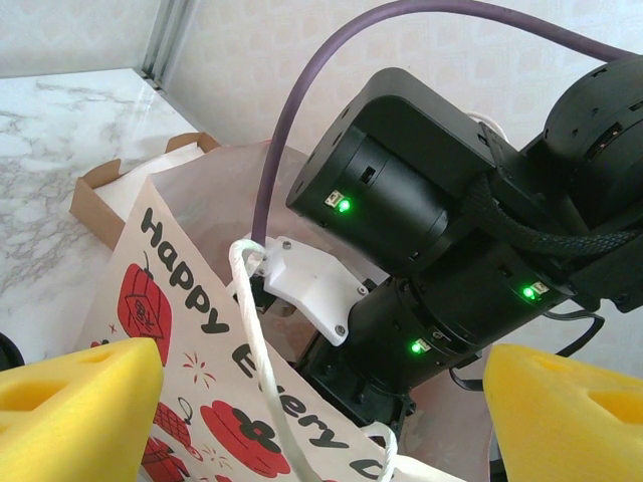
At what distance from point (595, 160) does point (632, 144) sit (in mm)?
12

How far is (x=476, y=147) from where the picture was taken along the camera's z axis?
141 mm

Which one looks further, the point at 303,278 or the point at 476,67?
the point at 476,67

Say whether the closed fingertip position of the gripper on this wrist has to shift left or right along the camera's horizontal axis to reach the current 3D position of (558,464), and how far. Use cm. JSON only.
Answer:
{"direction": "right", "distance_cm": 4.0}

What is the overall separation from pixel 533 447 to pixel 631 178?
0.302 ft

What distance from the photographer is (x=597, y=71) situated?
0.156m

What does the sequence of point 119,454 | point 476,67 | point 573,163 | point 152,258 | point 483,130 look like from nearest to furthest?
point 119,454 < point 573,163 < point 483,130 < point 152,258 < point 476,67

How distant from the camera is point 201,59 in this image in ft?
2.245

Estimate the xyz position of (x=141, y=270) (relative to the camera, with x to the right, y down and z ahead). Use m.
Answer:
(-0.090, 0.016, 0.198)

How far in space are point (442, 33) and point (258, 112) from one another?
31.9cm

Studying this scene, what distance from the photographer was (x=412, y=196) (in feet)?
0.481

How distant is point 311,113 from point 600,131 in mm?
538

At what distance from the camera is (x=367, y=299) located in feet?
0.712

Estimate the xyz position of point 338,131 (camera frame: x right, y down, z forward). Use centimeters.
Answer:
(0.7, -4.2, 15.2)

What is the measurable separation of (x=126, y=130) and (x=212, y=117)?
191mm

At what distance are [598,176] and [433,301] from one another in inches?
3.16

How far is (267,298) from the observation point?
0.221 metres

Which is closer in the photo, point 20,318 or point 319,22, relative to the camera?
point 20,318

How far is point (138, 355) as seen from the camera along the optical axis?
0.084 m

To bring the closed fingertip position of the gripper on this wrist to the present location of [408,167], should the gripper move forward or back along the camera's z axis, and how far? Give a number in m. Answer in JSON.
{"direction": "forward", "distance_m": 0.050}

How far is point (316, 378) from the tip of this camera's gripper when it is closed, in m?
0.104

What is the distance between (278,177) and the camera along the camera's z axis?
27.5cm

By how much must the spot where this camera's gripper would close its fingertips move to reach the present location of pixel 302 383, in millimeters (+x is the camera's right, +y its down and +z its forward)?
(-8, 28, 63)

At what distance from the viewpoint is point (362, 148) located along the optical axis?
0.140 metres

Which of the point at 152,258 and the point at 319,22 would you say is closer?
the point at 152,258

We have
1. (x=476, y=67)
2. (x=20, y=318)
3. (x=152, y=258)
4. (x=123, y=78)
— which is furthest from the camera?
(x=123, y=78)

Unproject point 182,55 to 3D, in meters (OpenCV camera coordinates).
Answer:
(-0.247, -0.329, 0.699)
